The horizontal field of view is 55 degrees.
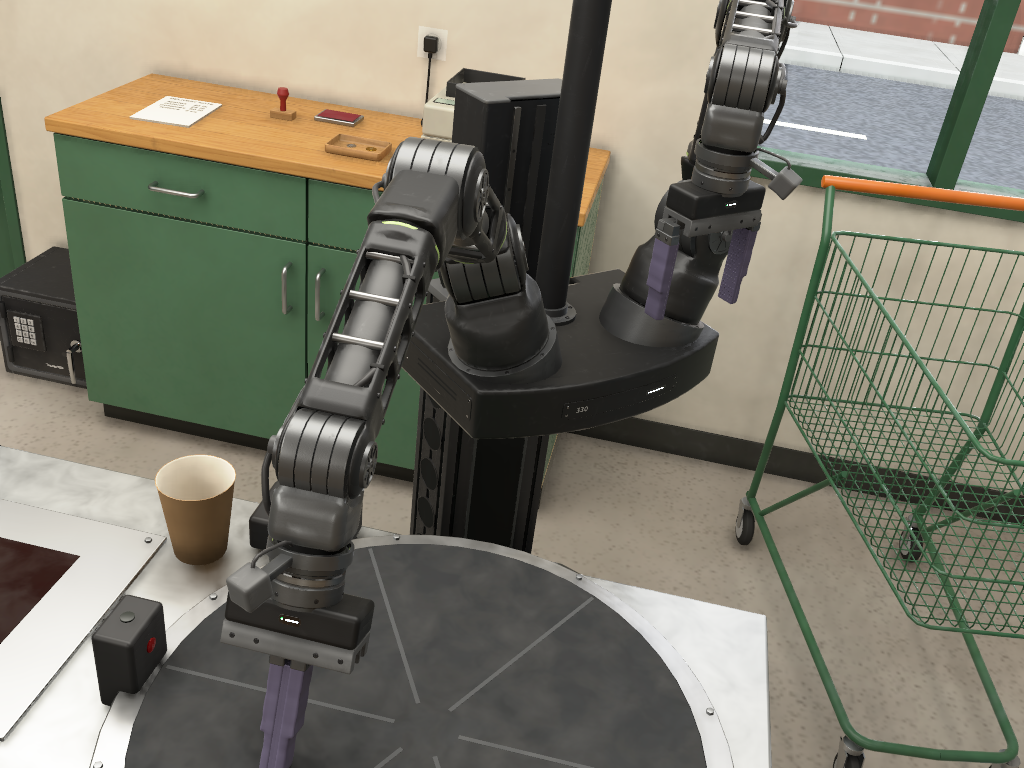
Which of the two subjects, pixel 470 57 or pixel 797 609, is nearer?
pixel 797 609

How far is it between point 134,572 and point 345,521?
41.4 cm

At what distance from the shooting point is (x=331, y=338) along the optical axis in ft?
2.663

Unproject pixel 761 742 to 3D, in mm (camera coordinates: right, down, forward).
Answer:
(245, 352, 955)

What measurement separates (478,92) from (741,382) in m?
1.650

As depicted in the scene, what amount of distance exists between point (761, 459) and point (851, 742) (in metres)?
0.758

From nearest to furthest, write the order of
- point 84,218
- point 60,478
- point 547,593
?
1. point 547,593
2. point 60,478
3. point 84,218

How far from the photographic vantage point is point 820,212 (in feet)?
8.396

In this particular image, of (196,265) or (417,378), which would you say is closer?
(417,378)

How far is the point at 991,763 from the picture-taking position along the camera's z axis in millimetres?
2106

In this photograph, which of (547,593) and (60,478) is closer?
(547,593)

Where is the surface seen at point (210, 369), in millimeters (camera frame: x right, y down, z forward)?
(-805, -39, 2599)

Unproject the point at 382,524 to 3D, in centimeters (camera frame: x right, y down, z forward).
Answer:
(-34.1, 37.0, 256.6)

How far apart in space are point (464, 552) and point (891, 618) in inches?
69.39

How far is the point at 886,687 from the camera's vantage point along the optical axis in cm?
226.4

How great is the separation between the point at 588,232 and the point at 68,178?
4.252 ft

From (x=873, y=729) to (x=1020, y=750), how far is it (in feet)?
1.066

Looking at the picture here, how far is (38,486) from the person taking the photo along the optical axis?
1166 millimetres

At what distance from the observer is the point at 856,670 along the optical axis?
2300 mm

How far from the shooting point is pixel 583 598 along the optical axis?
1.044 metres

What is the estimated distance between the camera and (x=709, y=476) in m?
2.922

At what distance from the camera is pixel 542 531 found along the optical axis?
8.575 ft

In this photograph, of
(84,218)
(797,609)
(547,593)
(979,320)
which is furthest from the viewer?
(979,320)
